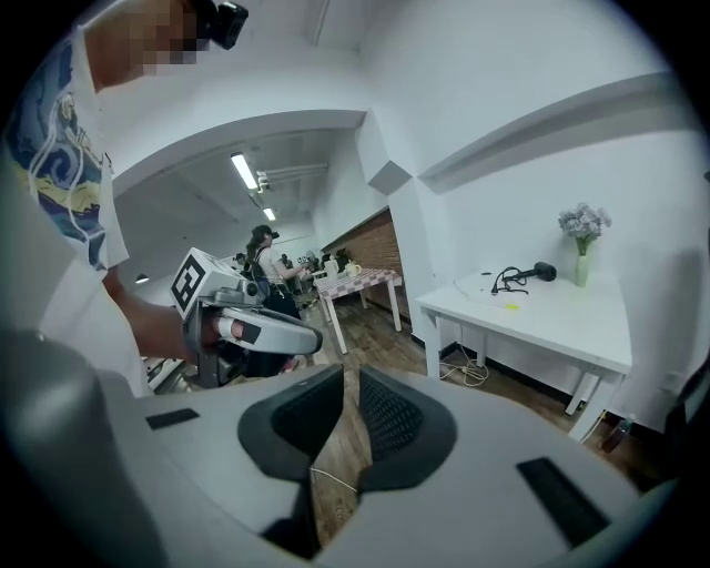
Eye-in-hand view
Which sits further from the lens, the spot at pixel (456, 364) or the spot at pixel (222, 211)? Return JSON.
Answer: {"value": "spot at pixel (222, 211)"}
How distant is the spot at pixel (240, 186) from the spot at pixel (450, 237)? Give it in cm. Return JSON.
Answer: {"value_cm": 465}
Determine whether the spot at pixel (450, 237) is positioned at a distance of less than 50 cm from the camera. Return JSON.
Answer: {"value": false}
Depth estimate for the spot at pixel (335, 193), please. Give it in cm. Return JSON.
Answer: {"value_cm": 314}
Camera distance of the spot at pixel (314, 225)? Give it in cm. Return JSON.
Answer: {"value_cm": 559}
